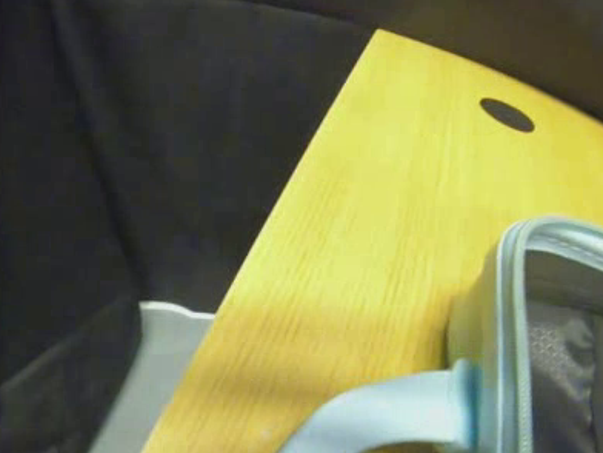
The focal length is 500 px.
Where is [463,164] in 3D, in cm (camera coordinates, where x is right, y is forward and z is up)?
(11.3, 32.9, 5.3)

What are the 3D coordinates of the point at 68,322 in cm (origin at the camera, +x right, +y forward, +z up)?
(-29.6, 56.4, -13.1)

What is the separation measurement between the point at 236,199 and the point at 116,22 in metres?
0.286

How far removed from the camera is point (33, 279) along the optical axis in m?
0.501

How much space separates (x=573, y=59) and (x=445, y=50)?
140 mm

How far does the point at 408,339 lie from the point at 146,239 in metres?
0.521

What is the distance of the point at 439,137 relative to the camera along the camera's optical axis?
13.70 inches

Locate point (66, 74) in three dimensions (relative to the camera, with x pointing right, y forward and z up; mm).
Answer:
(-222, 435, 184)

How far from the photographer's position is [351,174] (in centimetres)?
28.9

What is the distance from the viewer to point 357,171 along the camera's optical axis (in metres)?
0.293

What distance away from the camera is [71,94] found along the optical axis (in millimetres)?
450

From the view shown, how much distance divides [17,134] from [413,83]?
1.205 ft

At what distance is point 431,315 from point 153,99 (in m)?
0.422

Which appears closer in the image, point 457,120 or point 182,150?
point 457,120

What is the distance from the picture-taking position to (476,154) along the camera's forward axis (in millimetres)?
343

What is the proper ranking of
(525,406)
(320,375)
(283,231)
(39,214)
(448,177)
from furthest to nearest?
(39,214), (448,177), (283,231), (320,375), (525,406)

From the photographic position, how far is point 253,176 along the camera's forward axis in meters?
0.593

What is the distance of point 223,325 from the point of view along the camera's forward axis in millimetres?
193

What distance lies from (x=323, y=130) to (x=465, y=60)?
0.880 ft

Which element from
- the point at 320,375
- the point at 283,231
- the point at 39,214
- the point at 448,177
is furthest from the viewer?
the point at 39,214

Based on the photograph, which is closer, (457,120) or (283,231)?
(283,231)

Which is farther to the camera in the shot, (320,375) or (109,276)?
(109,276)

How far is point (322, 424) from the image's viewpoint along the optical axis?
13.0 cm
